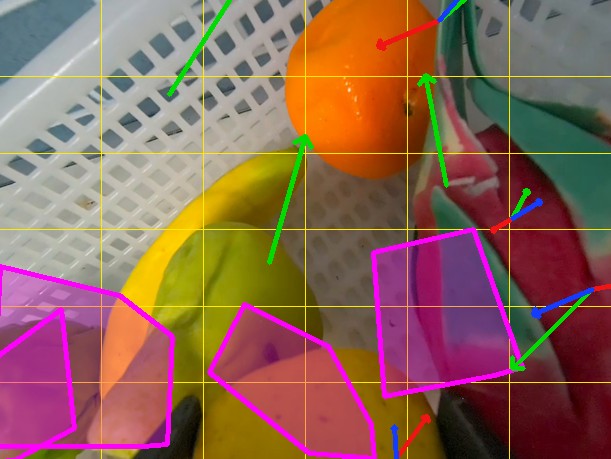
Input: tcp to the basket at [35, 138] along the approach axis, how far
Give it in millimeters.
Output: 77
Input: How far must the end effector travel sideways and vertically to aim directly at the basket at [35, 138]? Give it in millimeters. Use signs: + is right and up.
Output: (-117, 51)
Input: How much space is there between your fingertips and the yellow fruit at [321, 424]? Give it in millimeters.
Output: 19
